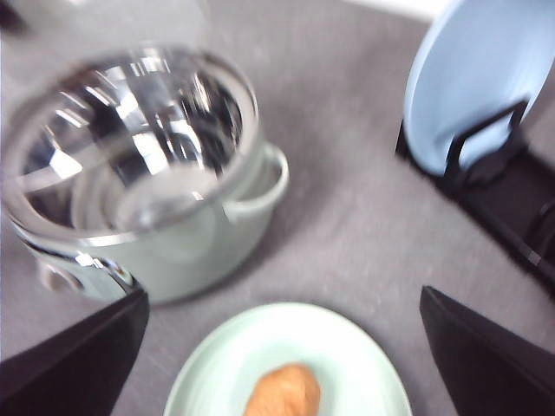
**Checking: how far is the point at (521, 81) from the point at (73, 330)? Give it in millimeters. No need to be exact.**
504 millimetres.

**Depth estimate for the point at (433, 88), please. Give it in millimeters. No need to be exact.**
394 millimetres.

**Judge whether the point at (73, 330) lies more than 50 millimetres away from the camera. (Y/N)**
Y.

**whats closer to the camera the point at (521, 81) or the point at (95, 315)**
The point at (95, 315).

**Depth order question: does the point at (433, 210) come after the point at (237, 110) going away from the camera? (Y/N)**
Y.

**What's the camera's distance to the point at (168, 262)? Give it in millimeters. No need to be exact.**
330 millimetres.

**Quick check: how far is the point at (433, 88) from the point at (95, 315)? Give it in millimeters. No need to be exact.**
381 millimetres.

**What is the direct line distance between the point at (237, 110) and the point at (433, 210)? Give it in millimeters. No need to be exact.**
243 millimetres.

